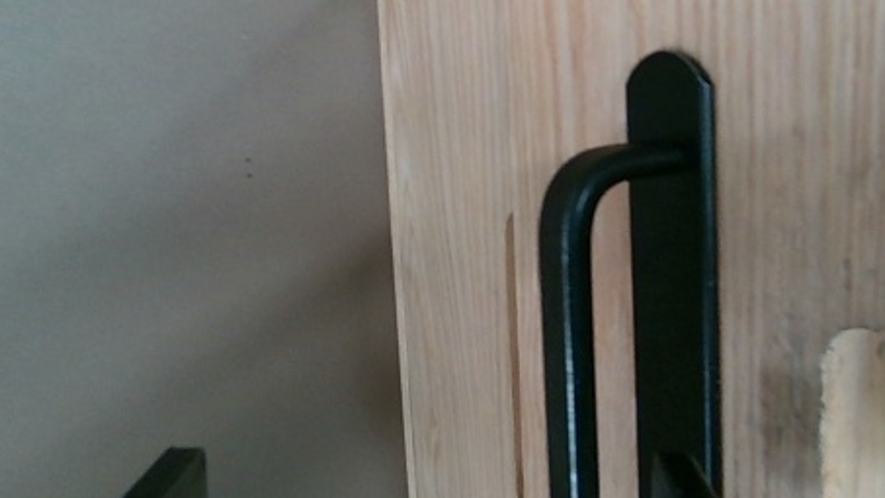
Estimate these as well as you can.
[INFO] end effector lateral offset to the shut top drawer seen at (669, 290) (inches): right by 2.2
[INFO] fingertip plane to the shut top drawer seen at (669, 290) (inches): 0.6
